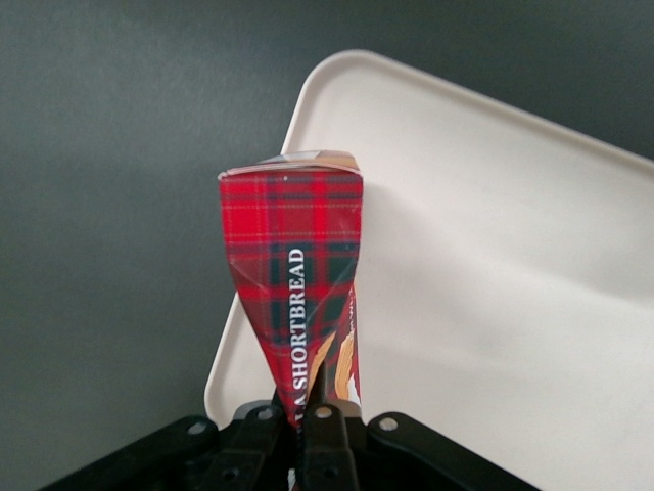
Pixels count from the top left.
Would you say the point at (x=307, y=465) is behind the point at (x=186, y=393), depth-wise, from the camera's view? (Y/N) N
